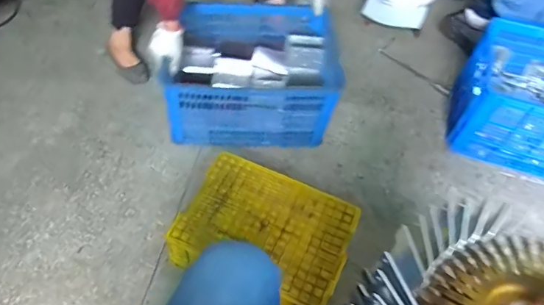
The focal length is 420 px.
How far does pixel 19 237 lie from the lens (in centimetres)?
99.5

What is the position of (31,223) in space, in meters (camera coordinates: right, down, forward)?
(-0.616, 0.180, 1.021)

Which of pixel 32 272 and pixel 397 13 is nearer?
pixel 32 272

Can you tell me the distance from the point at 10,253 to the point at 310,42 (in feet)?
3.135

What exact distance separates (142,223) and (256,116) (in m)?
0.414

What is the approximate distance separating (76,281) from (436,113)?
3.608 ft

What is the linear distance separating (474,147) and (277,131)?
1.716 ft

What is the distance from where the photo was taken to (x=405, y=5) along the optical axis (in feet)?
4.523

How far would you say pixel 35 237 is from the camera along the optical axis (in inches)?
39.49

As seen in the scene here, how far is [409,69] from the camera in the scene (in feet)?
4.488

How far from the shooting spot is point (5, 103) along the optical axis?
3.926 feet

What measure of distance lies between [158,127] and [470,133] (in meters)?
0.876

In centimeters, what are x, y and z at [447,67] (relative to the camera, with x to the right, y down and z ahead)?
(55.5, -26.8, 141.8)

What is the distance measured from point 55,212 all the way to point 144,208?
23.0cm

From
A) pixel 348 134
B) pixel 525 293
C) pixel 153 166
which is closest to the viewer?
pixel 525 293

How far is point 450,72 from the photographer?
1.405 metres

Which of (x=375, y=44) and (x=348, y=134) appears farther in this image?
(x=375, y=44)

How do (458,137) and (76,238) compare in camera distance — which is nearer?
(76,238)

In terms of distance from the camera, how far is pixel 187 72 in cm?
120.0

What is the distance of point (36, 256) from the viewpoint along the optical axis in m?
0.976

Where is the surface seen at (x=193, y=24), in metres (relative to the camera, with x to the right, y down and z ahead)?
(-0.223, -0.361, 1.194)

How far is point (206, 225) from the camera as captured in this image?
3.124 feet

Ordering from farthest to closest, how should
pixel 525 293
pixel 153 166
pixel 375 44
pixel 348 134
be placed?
pixel 375 44 → pixel 348 134 → pixel 153 166 → pixel 525 293
